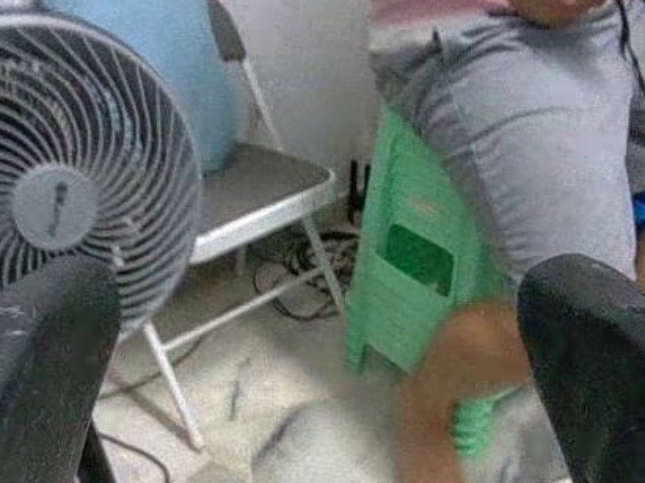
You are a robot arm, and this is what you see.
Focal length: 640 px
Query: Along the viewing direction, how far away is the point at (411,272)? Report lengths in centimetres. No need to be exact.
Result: I'd say 107 centimetres.
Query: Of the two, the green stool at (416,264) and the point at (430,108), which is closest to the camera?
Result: I'd say the point at (430,108).
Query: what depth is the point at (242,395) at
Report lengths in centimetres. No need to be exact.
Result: Roughly 118 centimetres.
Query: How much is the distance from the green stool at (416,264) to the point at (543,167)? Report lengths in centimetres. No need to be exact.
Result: That's roughly 37 centimetres.
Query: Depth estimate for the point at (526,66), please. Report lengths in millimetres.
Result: Close to 762 millimetres.
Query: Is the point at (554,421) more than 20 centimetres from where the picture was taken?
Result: No.
